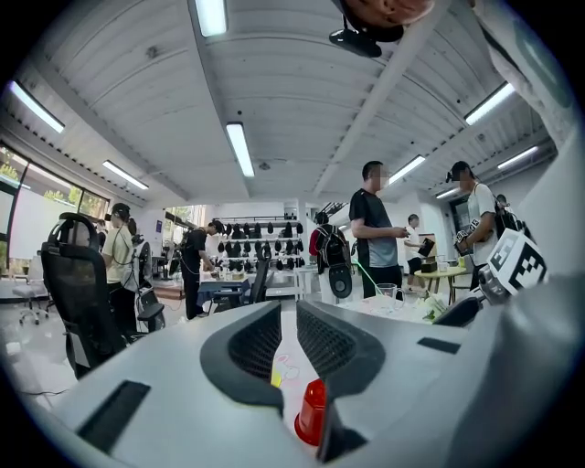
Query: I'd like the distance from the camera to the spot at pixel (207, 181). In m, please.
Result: I'd estimate 2.951 m.
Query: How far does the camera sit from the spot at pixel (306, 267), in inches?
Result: 114.8 in, roughly.
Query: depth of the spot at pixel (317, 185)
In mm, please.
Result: Somewhere near 3606 mm.
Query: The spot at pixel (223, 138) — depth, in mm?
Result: The depth is 1770 mm.
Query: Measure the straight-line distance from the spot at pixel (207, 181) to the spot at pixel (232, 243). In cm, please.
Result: Looks like 166.3 cm.
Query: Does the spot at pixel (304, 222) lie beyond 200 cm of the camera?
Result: yes
